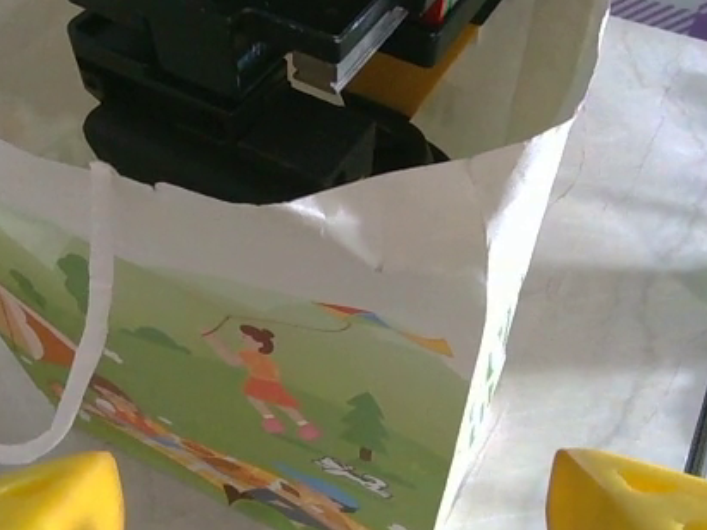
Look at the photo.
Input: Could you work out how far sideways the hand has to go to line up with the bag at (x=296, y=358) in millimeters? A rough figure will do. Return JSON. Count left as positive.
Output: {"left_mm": 8}
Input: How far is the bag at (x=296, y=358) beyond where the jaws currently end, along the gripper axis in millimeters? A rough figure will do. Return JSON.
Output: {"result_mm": 62}
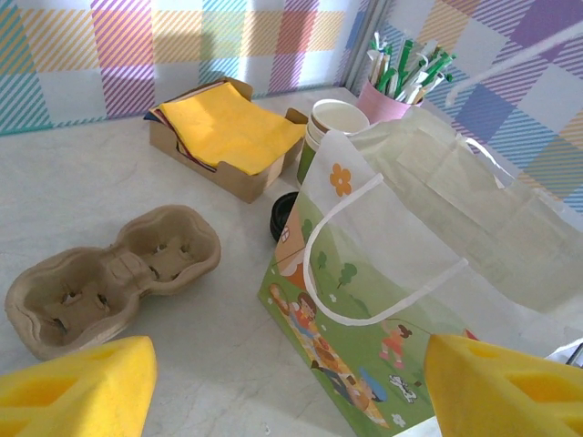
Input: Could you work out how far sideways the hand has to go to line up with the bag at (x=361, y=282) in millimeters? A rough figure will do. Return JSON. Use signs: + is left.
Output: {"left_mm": -59}
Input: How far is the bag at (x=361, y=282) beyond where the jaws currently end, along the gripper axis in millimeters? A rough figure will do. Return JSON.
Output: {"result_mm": 165}
